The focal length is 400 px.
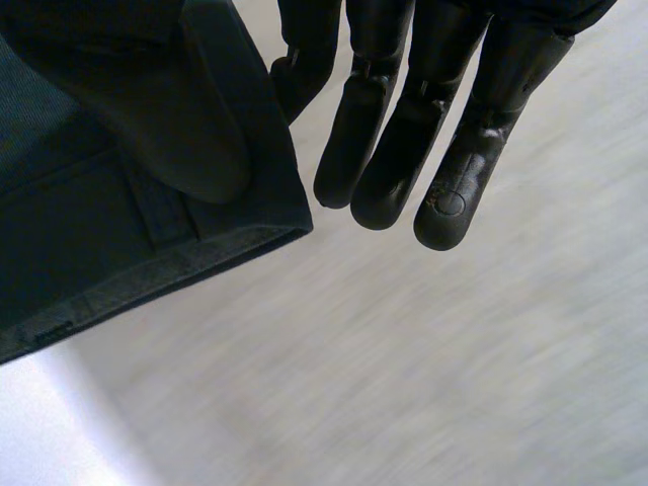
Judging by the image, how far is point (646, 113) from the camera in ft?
1.390

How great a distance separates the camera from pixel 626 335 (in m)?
0.450

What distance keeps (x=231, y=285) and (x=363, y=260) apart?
0.143m

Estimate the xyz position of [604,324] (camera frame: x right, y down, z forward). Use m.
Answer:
(0.322, 0.096, 0.448)

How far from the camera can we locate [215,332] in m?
0.425

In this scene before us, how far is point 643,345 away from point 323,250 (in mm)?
384

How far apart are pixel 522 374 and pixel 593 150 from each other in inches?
10.18

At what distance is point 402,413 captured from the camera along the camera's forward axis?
0.448 meters

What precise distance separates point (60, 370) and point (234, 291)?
200mm

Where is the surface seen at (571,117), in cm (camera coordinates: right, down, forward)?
(26.7, -12.9, 42.0)

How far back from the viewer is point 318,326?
0.432 meters

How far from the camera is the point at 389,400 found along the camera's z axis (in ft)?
1.461

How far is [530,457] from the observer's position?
0.462 meters

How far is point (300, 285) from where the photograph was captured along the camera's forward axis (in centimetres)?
42.5
